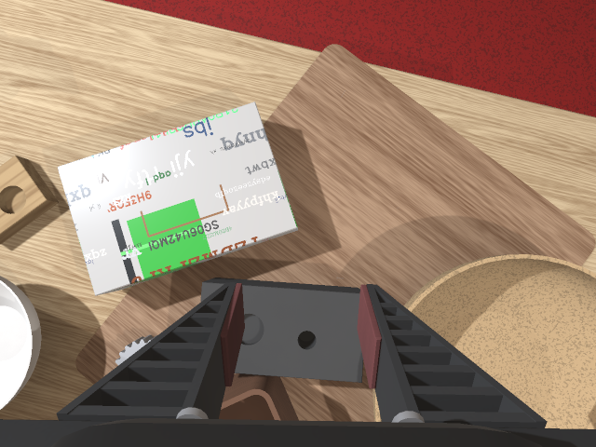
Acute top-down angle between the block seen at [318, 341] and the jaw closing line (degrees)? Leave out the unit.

3

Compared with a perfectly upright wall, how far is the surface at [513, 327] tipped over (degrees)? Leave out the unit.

90

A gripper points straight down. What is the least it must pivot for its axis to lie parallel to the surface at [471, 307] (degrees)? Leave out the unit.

65

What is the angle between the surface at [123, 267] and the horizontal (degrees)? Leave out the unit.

0

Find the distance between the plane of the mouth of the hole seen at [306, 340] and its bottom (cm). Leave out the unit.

3

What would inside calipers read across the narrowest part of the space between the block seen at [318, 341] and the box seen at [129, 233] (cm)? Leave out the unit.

2

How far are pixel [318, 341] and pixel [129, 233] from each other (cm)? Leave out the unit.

19

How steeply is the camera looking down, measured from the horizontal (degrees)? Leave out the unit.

86

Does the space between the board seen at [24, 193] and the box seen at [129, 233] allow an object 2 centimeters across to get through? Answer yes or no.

Yes.

